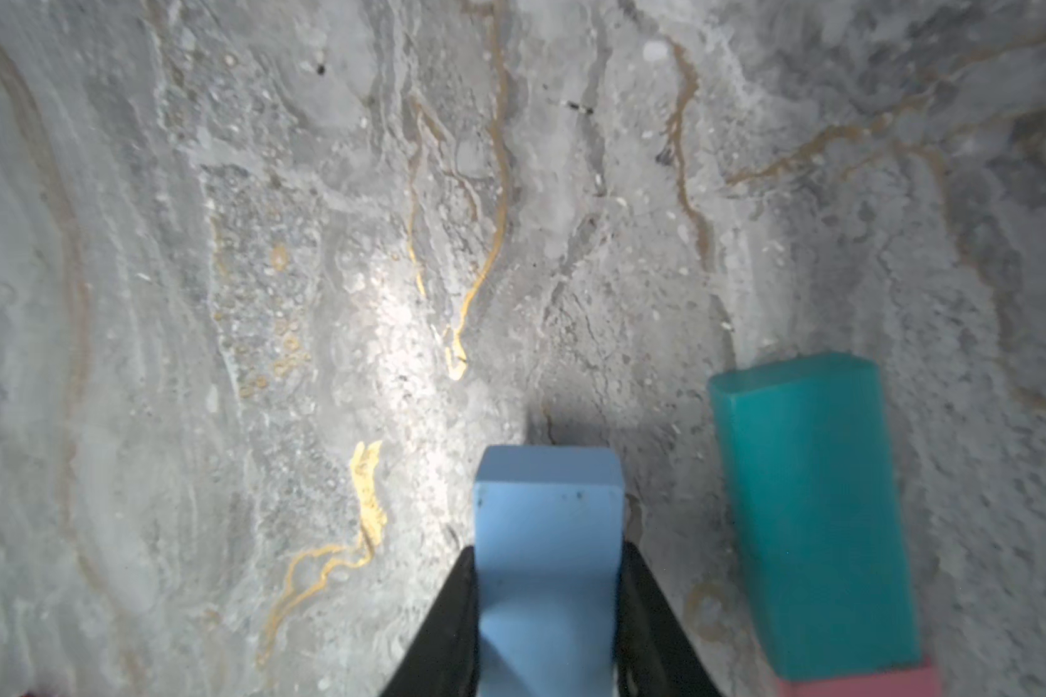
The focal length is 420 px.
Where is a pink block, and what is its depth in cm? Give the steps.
Location: (860, 684)
Opposite edges: (779, 689), (940, 689)
Apparent span = 940 - 779 = 161 px
Physical span: about 3.2 cm
Distance = focal length * physical span / apparent span = 420 * 3.2 / 161 = 8.3 cm
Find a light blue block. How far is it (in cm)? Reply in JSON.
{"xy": [547, 496], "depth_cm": 7.6}
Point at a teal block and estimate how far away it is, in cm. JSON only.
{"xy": [813, 517], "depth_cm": 8.4}
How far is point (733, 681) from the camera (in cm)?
10.6
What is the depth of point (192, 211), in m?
0.10
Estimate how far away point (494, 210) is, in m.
0.10
